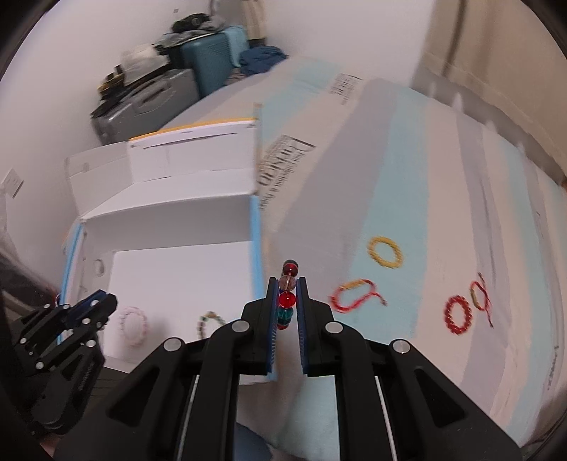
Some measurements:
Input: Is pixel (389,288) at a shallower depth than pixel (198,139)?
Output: Yes.
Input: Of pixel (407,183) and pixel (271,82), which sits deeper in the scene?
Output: Pixel (271,82).
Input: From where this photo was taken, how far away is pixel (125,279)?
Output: Approximately 33.2 centimetres.
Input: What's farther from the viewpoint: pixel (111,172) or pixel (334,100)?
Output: Pixel (334,100).
